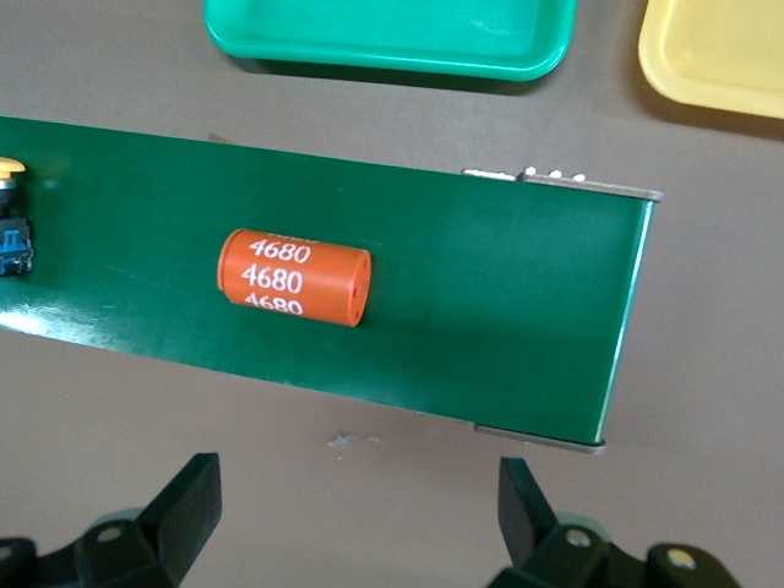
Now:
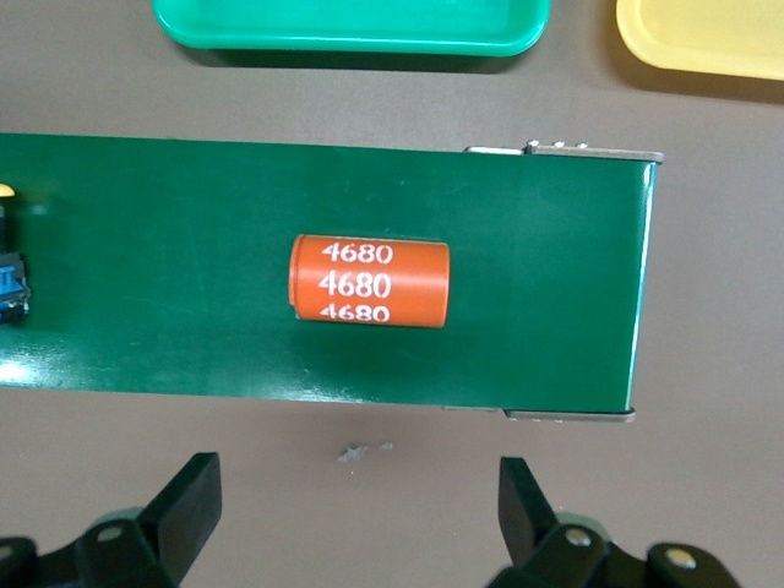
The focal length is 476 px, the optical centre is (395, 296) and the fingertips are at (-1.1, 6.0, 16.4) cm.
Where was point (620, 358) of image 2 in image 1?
[593, 389]
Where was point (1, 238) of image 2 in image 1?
[12, 205]
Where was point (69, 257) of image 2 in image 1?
[65, 227]
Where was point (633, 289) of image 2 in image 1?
[615, 323]
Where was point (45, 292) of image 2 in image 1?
[46, 254]
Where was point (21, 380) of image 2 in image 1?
[17, 325]
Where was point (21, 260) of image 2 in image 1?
[27, 225]
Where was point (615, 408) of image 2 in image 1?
[584, 438]
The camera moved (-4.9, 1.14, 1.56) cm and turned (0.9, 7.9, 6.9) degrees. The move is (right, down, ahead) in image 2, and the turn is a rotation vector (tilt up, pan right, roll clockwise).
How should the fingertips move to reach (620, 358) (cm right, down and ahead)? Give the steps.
Same point in image 1: (593, 389)
Lens distortion: small
Without the rotation = (593, 389) rotated by (-0.9, -7.9, -6.9) degrees = (530, 373)
Shift in x = 530 - 620 = -90 px
Pixels from centre = 530 - 395 = 135 px
Depth = (focal length * move right - pixels from centre * move ahead) / shift = (476 * (-4.9) - 135 * 1.56) / (-90) = (-2332.4 - 210.6) / (-90) = -2543 / (-90) = 28.3 cm
Right of the camera ~ 13.5 cm
Down from the camera ~ 3.7 cm
From the fingertips = (right, down, depth) - fingertips = (13.5, 3.7, 28.3) - (-1.1, 6.0, 16.4) = (14.6, -2.3, 11.9) cm
Between the fingers? no
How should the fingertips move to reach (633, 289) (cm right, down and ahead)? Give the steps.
Same point in image 1: (615, 323)
Lens distortion: small
Without the rotation = (615, 323) rotated by (-0.9, -7.9, -6.9) degrees = (542, 307)
Shift in x = 542 - 633 = -91 px
Pixels from centre = 542 - 395 = 147 px
Depth = (focal length * move right - pixels from centre * move ahead) / shift = (476 * (-4.9) - 147 * 1.56) / (-91) = (-2332.4 - 229.32) / (-91) = -2561.72 / (-91) = 28.2 cm
Right of the camera ~ 14.3 cm
Down from the camera ~ -0.4 cm
From the fingertips = (right, down, depth) - fingertips = (14.3, -0.4, 28.2) - (-1.1, 6.0, 16.4) = (15.4, -6.4, 11.8) cm
Between the fingers? no
